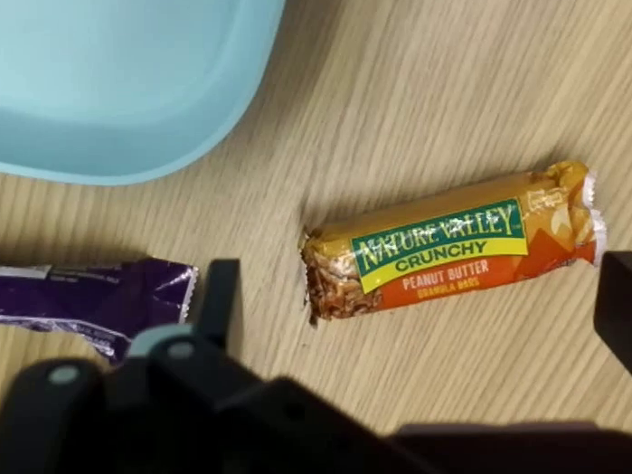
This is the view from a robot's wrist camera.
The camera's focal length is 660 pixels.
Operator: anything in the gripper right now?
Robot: no, nothing held
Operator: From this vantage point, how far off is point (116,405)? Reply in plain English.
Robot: Looks like 4.1 inches.
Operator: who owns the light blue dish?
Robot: Can't tell who owns it from a photo.
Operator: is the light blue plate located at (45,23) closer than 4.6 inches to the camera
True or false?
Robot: False
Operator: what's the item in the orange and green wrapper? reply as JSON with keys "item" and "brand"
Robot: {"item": "peanut butter granola bar", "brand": "Nature Valley"}
